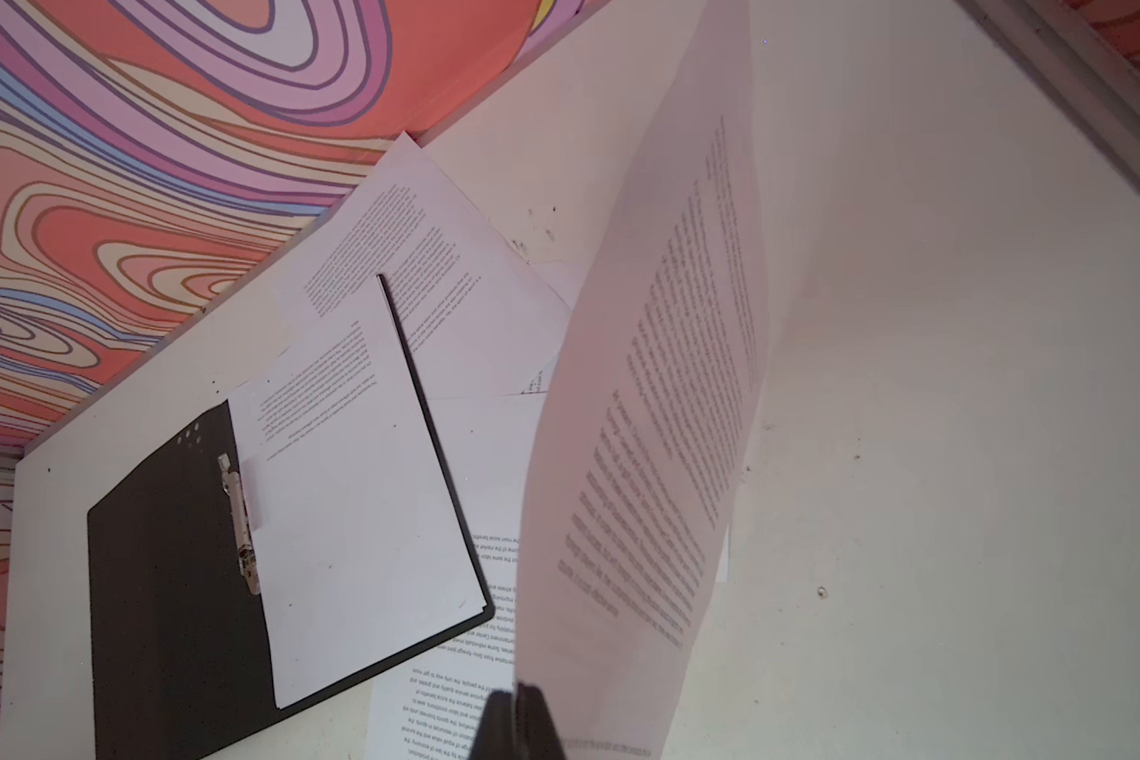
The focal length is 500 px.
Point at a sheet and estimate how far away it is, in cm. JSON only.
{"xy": [370, 583], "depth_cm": 40.5}
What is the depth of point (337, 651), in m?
0.41
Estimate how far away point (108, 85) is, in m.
0.41
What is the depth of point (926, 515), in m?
0.26
